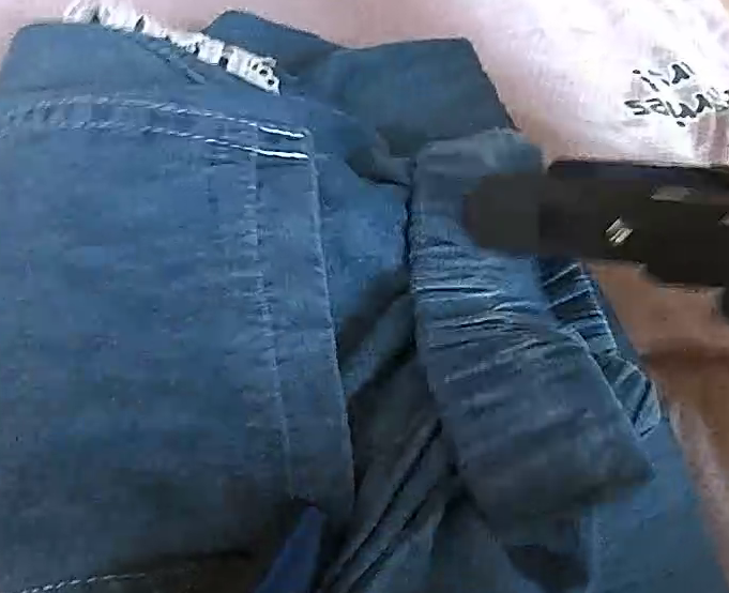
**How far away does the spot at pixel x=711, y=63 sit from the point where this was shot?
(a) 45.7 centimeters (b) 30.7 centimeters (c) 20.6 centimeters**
a

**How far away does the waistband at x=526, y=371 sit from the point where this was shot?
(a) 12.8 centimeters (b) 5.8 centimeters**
a

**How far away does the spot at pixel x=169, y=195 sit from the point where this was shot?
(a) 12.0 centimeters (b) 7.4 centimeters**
a

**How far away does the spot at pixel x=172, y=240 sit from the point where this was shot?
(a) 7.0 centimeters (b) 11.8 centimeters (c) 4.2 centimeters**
b

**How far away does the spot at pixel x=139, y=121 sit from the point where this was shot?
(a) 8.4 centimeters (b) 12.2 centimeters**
b

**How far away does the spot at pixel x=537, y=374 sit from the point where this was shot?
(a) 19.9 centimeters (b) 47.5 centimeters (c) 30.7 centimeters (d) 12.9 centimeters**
d

